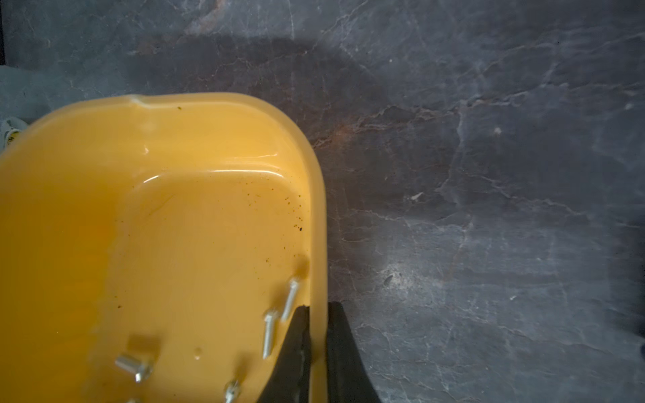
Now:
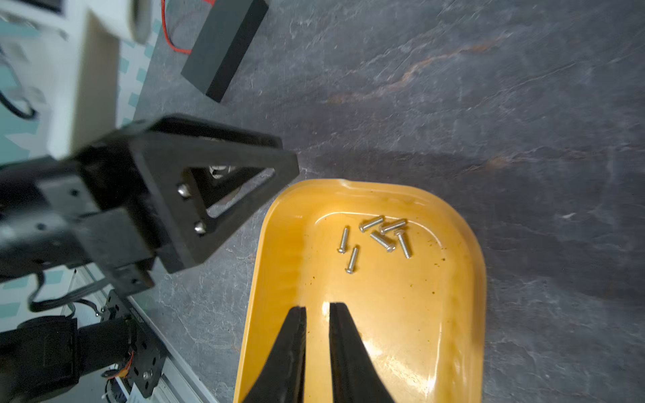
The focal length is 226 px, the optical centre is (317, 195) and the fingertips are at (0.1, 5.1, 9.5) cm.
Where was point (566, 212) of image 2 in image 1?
[414, 192]
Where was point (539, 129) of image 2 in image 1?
[386, 80]
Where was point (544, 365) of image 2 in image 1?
[394, 342]
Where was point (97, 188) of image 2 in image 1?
out of view
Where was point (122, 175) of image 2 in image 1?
out of view
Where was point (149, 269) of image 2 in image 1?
out of view
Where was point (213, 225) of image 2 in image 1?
out of view
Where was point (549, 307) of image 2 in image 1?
[398, 293]
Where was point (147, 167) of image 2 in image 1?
out of view
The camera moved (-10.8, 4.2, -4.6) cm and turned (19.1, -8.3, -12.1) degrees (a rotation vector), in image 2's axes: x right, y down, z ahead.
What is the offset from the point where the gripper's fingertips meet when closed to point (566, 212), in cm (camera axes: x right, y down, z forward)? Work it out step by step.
Match in image 1: (414, 192)
Lens distortion: small
Corrected for the turn = (414, 192) rotated by (-19.1, 8.3, 12.1) degrees = (454, 301)
Disparity in x = 454 - 566 = -112 px
Pixels from centre = 454 - 317 = 137 px
Depth = (focal length * move right - pixels from centre * move ahead) / disparity = (226 * (-10.8) - 137 * (-4.6)) / (-112) = (-2440.8 - (-630.2)) / (-112) = -1810.6 / (-112) = 16.2 cm
Right of the camera = (x - centre x) * depth / focal length = (566 - 317) * 16.2 / 226 = 17.8 cm
Down from the camera = (y - centre y) * depth / focal length = (212 - 195) * 16.2 / 226 = 1.2 cm
Offset = (right, down, depth) - fingertips = (17.8, 1.2, 16.2) - (0.1, 5.1, 9.5) = (17.7, -3.9, 6.7) cm
Is that point where the fingertips would close? no
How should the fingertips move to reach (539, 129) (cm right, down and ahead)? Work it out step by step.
Match in image 1: (386, 80)
Lens distortion: small
Corrected for the turn = (386, 80) rotated by (-19.1, 8.3, 12.1) degrees = (430, 179)
Disparity in x = 430 - 539 = -109 px
Pixels from centre = 430 - 317 = 113 px
Depth = (focal length * move right - pixels from centre * move ahead) / disparity = (226 * (-10.8) - 113 * (-4.6)) / (-109) = (-2440.8 - (-519.8)) / (-109) = -1921 / (-109) = 17.6 cm
Right of the camera: about 17.3 cm
Down from the camera: about -4.8 cm
Offset = (right, down, depth) - fingertips = (17.3, -4.8, 17.6) - (0.1, 5.1, 9.5) = (17.2, -9.9, 8.1) cm
Is that point where the fingertips would close? no
